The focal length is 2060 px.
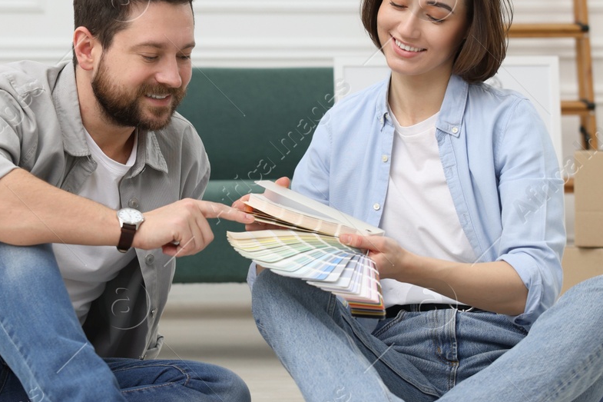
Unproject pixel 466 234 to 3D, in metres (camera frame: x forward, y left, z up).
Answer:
(3.30, -0.26, -0.05)

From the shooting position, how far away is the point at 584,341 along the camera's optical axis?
2862 mm

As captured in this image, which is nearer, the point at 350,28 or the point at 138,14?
the point at 138,14

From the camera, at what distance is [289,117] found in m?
7.19

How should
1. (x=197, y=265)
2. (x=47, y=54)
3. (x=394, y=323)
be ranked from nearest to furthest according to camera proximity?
1. (x=394, y=323)
2. (x=197, y=265)
3. (x=47, y=54)

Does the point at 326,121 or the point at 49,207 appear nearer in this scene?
the point at 49,207

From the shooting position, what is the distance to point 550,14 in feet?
26.4

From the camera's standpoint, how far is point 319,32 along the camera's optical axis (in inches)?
311

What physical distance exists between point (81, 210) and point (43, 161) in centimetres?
26

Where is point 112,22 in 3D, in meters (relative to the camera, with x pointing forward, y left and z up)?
(3.20, 0.29, 0.28)

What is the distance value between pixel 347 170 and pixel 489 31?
34 centimetres

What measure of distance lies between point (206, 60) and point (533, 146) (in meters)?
4.64

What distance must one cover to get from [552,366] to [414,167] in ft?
2.27

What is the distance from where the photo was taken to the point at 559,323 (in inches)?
115

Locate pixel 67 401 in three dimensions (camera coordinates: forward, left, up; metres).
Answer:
(2.68, 0.30, -0.26)

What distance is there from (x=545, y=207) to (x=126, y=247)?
65 centimetres

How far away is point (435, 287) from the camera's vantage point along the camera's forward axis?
3034 millimetres

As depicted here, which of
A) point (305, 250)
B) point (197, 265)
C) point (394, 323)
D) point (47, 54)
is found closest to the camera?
point (305, 250)

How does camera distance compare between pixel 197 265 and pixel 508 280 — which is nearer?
pixel 508 280

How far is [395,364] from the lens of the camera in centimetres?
323

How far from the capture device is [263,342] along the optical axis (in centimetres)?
678

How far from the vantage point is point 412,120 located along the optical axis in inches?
139

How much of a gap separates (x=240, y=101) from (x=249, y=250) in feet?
14.2
